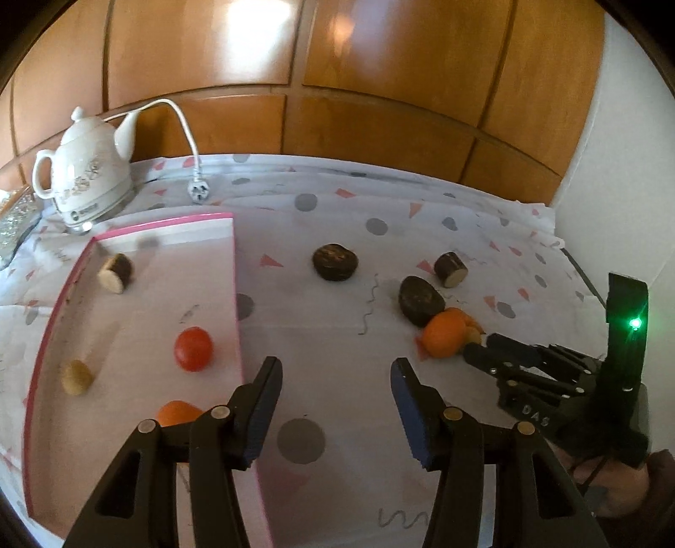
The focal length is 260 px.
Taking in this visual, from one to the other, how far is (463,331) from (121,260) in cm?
31.0

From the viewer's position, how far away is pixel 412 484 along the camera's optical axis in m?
0.130

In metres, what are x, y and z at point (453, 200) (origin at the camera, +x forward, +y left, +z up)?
(0.456, -0.236, 0.186)

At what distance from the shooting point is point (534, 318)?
10.68 inches

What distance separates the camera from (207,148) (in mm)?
379

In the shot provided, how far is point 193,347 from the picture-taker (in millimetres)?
146

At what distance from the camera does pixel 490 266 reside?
333 mm

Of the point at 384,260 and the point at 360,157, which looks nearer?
the point at 384,260

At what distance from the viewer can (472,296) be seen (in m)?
0.279

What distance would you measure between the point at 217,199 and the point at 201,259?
0.139m

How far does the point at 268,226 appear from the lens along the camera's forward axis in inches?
11.28

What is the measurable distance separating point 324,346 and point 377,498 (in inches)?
4.69

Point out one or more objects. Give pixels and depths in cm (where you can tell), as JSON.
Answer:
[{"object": "white kettle", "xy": [84, 177]}, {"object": "pink-rimmed tray", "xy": [236, 295]}, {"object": "small yellowish fruit", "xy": [76, 377]}, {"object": "tomato", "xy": [193, 349], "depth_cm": 14.6}]

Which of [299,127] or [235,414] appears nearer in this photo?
[235,414]

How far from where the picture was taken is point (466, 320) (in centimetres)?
22.9

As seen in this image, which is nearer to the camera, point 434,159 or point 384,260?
point 384,260

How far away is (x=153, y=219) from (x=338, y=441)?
1.015ft

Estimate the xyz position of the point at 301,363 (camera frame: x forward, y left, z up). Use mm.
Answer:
(183, 24, -51)
